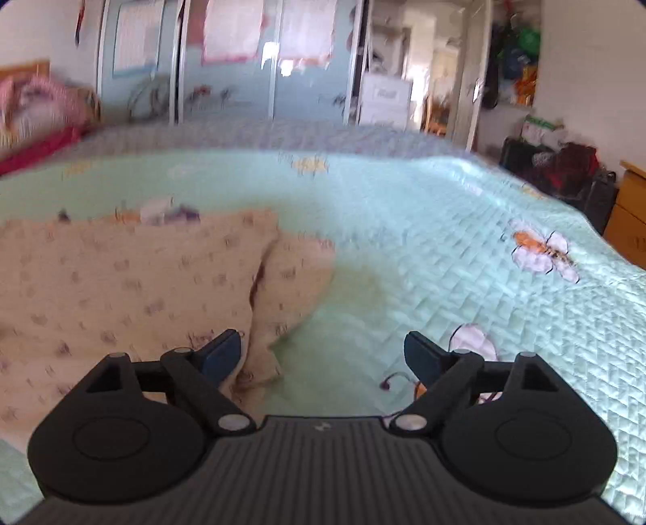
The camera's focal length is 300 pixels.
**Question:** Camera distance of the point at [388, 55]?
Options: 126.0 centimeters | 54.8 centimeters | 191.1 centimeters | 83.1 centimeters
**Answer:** 191.1 centimeters

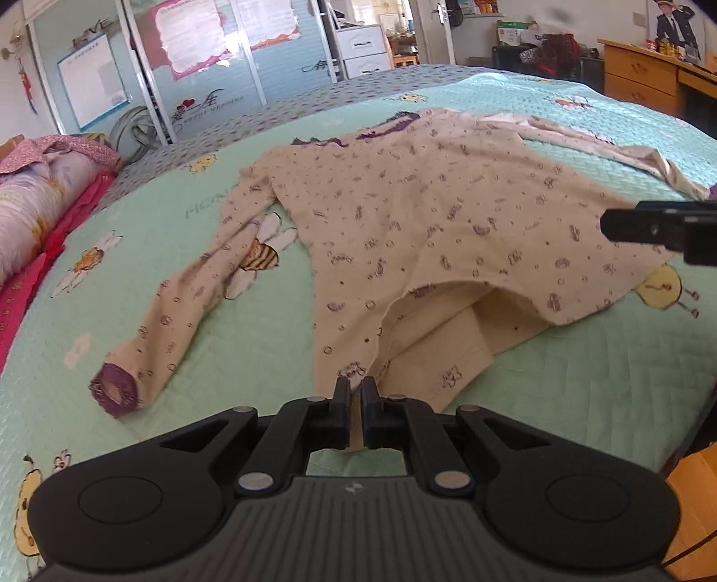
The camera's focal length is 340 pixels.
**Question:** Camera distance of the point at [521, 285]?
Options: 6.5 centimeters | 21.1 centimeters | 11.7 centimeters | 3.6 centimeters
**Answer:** 21.1 centimeters

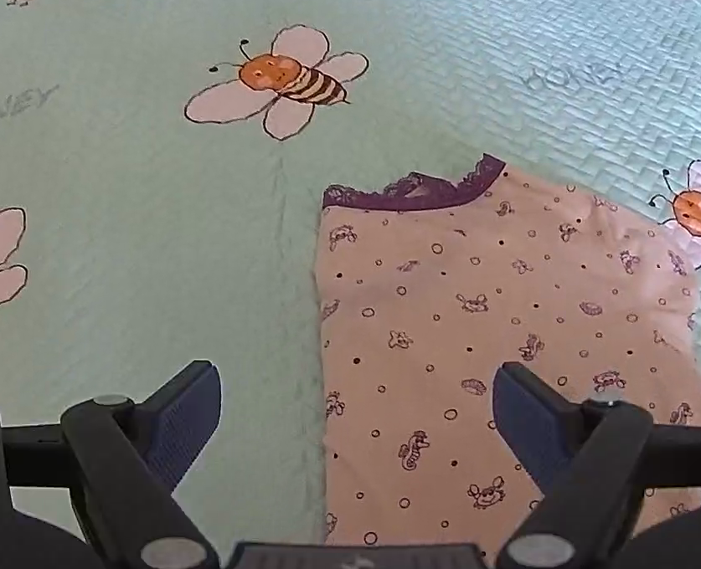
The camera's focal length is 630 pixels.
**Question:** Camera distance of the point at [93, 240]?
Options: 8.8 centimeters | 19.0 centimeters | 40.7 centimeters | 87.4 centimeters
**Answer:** 40.7 centimeters

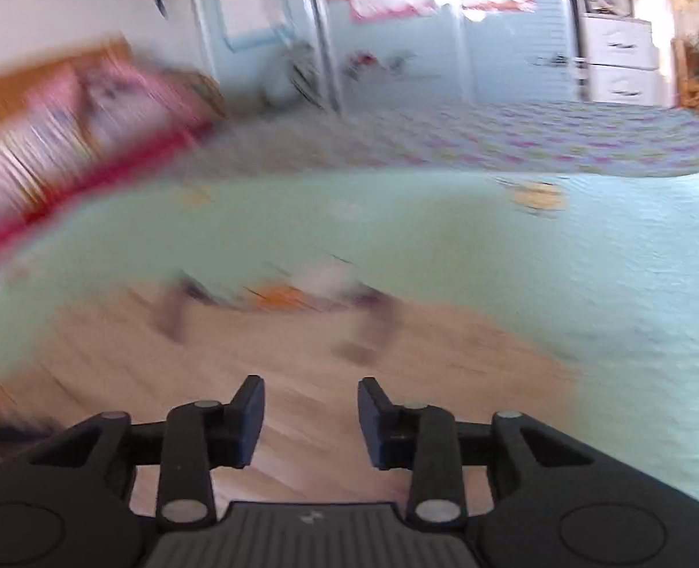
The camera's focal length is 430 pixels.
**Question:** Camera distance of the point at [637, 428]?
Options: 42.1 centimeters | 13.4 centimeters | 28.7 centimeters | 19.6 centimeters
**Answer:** 19.6 centimeters

